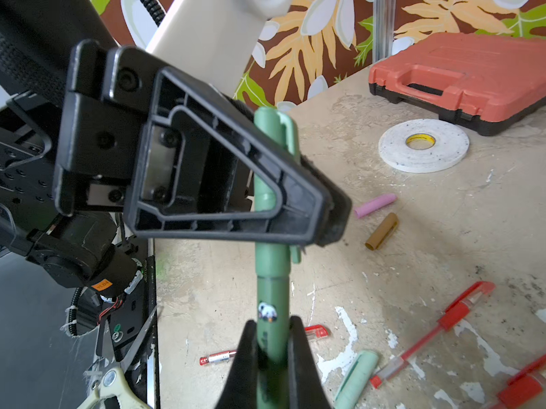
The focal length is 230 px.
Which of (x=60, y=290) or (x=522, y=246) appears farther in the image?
(x=60, y=290)

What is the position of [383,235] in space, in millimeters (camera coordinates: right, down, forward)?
(137, 36, 292)

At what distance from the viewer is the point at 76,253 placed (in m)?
0.274

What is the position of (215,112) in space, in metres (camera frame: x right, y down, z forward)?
(-0.020, -0.030, 0.078)

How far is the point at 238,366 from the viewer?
71mm

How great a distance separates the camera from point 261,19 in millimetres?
116

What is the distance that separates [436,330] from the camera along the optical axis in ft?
0.725

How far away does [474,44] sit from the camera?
1.403ft

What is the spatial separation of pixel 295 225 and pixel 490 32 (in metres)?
0.638

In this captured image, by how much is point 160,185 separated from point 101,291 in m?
0.334

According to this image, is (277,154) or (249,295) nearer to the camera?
(277,154)

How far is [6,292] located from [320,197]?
27.64 inches

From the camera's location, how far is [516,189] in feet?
0.954

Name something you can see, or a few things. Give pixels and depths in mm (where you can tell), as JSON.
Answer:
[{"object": "pink cap", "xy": [375, 205], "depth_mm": 324}, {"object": "mint cap", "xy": [358, 375], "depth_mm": 212}, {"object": "brown cap", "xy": [382, 231], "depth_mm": 295}, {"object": "green cap", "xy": [269, 123]}, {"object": "green pen", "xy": [271, 290], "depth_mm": 76}]

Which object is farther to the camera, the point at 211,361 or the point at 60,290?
the point at 60,290

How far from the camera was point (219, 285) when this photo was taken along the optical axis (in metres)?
0.326

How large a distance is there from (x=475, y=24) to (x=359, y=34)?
0.250m

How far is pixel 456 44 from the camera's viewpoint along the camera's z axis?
0.448 m
